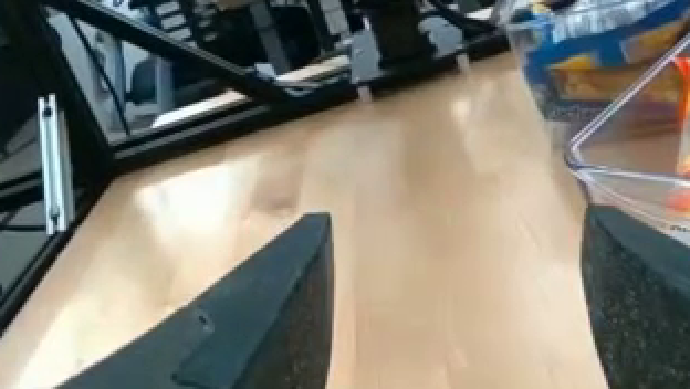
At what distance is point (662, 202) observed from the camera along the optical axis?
257 millimetres

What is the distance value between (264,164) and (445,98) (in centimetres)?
17.7

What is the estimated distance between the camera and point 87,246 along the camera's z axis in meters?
0.639

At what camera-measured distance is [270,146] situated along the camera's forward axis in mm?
698

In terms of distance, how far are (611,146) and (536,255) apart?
9.4 centimetres

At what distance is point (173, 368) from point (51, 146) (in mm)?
728

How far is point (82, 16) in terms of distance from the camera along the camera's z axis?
2.470ft

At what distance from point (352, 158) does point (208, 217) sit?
0.417ft

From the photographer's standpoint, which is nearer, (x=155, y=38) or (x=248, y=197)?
(x=248, y=197)

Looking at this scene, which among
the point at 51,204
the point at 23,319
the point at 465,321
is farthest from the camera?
the point at 51,204

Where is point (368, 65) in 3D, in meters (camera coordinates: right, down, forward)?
(0.025, -0.137, 0.751)

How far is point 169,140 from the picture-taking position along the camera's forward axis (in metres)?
0.798

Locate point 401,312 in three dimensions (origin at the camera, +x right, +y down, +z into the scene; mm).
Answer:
(31, 63, 390)

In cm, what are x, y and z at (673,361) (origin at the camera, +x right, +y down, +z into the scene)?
(3.6, 1.8, 7.9)

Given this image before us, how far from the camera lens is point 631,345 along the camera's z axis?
8.9 cm

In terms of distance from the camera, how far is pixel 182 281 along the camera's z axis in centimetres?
51.4

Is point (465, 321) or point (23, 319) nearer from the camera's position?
point (465, 321)

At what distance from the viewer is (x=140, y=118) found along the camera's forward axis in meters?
0.857

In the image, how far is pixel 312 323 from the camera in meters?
0.087

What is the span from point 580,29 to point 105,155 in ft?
1.776

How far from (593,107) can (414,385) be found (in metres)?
0.253

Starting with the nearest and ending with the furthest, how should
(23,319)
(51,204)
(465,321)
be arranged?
(465,321) → (23,319) → (51,204)

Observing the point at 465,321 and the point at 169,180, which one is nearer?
the point at 465,321
